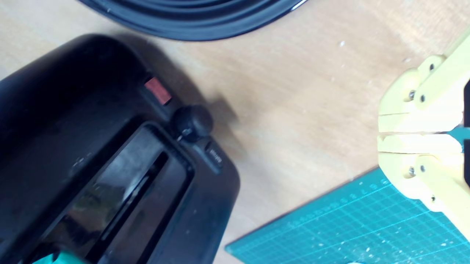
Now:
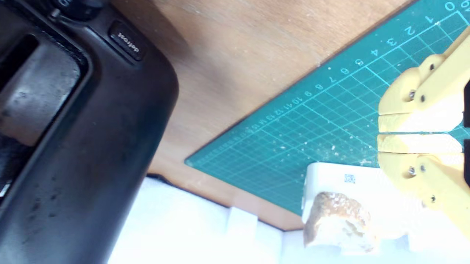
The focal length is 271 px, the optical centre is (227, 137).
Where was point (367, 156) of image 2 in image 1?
[399, 260]
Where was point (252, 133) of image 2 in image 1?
[293, 228]
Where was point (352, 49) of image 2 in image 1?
[378, 171]
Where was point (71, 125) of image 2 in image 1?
[179, 212]
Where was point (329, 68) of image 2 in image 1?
[360, 183]
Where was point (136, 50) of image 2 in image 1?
[220, 160]
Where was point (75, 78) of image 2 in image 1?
[183, 180]
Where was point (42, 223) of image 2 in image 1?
out of view
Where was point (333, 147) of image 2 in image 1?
[368, 249]
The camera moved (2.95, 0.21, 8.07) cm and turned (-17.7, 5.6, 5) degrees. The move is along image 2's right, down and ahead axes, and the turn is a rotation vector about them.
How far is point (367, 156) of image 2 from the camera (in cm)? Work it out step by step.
In image 1: (399, 260)
Lens distortion: small
Corrected for the turn = (399, 260) rotated by (17.7, -5.6, -5) degrees = (358, 153)
Disparity in x = 358 - 367 = -9 px, too small to triangulate
Depth by eye ≈ 34.7 cm
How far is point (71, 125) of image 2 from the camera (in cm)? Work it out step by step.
In image 1: (179, 212)
Lens distortion: small
Corrected for the turn = (179, 212) rotated by (17.7, -5.6, -5) degrees = (156, 132)
Disparity in x = 156 - 71 = 85 px
Pixels from centre = 156 - 227 = -71 px
Depth = (focal length × move right - pixels from centre × move ahead) / disparity = (271 × 2.95 - (-71) × 8.07) / 85 = (799.45 - (-572.97)) / 85 = 1372.42 / 85 = 16.1 cm
